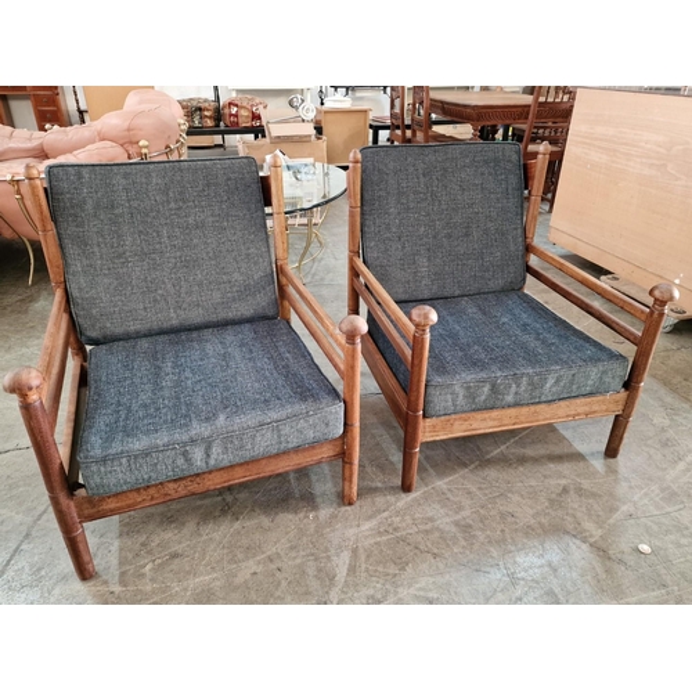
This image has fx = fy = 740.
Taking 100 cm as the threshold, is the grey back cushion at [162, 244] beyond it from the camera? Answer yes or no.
Yes
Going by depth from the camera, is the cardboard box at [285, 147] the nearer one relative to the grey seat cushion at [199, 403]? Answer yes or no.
No
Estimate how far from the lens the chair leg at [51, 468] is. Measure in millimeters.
About 1564 mm
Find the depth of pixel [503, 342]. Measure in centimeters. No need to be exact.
About 199 cm
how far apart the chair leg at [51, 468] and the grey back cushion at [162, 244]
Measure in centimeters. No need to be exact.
About 68 cm
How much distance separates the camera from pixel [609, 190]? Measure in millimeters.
About 2962 mm
